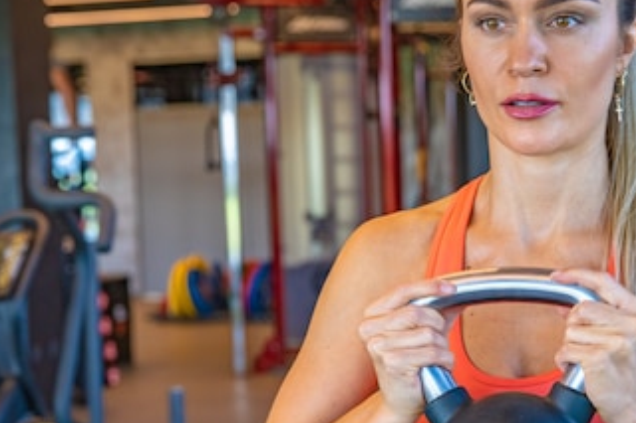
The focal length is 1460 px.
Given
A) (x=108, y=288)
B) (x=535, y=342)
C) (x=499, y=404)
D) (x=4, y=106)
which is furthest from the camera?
(x=108, y=288)

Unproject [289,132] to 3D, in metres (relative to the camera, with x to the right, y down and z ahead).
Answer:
(-0.20, -0.54, 10.01)

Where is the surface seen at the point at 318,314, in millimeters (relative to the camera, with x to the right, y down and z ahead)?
(1, 107, 1513)

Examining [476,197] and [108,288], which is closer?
[476,197]

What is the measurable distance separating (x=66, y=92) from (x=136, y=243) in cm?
756

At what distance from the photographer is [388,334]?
1182mm

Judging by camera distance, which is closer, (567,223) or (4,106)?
(567,223)

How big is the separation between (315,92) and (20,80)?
114 inches

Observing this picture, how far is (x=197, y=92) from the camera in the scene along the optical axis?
1661 cm

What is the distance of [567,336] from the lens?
3.70ft

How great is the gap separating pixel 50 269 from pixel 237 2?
1929 millimetres

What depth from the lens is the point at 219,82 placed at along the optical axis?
8.70 metres

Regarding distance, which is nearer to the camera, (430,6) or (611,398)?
(611,398)

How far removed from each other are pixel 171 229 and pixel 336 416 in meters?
15.2

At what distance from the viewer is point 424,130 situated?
990cm

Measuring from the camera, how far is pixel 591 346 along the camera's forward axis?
112cm

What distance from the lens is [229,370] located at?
31.2 ft

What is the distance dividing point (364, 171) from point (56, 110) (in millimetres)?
7385

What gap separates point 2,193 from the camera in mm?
7476

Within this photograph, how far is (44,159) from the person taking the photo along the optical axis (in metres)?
3.70

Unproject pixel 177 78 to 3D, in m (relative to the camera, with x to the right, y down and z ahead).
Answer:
(-1.59, -1.50, 16.65)

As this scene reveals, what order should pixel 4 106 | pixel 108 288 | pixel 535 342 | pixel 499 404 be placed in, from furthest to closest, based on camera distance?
1. pixel 108 288
2. pixel 4 106
3. pixel 535 342
4. pixel 499 404

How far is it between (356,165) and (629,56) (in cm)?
877
